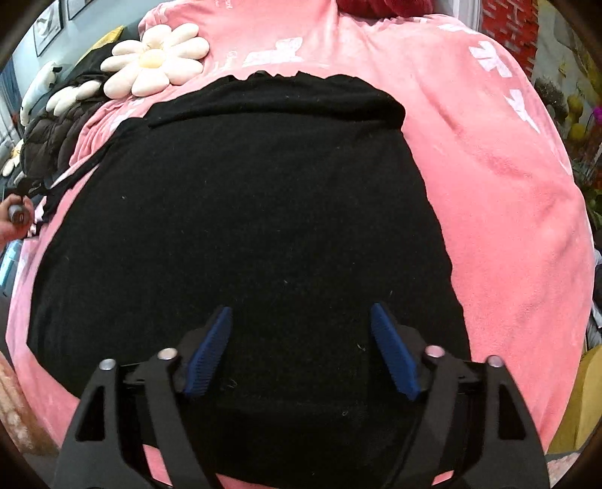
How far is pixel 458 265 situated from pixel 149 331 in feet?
0.697

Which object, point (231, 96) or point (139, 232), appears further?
point (231, 96)

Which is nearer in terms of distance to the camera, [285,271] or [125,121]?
[285,271]

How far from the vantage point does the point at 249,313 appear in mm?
115

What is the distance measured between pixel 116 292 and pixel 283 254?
121 mm

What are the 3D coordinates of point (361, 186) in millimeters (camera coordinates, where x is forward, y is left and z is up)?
(158, -44, 41)

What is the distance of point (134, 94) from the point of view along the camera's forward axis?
22.22 inches

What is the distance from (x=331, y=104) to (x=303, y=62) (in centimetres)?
50.3

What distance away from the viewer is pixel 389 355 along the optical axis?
0.078 metres

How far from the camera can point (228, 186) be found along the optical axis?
16.2 centimetres

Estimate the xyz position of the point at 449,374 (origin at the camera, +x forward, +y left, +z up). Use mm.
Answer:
(54, -47, -41)

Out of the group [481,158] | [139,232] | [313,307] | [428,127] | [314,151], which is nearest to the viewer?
[313,307]

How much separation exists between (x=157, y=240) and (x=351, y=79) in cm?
35.1

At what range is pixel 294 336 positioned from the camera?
108mm

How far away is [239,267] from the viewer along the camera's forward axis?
0.420 feet

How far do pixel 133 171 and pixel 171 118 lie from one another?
0.374 feet

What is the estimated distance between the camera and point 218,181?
16.6 centimetres

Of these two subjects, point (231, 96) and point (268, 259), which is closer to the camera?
point (268, 259)

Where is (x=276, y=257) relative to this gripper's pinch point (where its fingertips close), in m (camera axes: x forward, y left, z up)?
(0.001, 0.014, 0.029)

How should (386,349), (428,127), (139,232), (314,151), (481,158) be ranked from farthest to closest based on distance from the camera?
(428,127), (481,158), (314,151), (139,232), (386,349)

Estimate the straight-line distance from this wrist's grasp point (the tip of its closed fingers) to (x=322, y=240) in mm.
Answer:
41

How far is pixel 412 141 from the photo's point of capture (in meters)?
0.237

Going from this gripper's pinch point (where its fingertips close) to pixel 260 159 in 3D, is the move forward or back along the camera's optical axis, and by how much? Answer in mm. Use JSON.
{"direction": "forward", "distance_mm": 48}

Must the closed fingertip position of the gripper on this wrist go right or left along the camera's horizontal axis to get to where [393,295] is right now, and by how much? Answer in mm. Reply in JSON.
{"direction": "right", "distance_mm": 49}

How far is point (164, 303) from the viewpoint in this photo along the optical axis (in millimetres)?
118

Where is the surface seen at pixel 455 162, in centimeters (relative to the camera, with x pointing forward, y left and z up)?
(22.6, -19.2, 10.1)

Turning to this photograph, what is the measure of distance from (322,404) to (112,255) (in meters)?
0.177
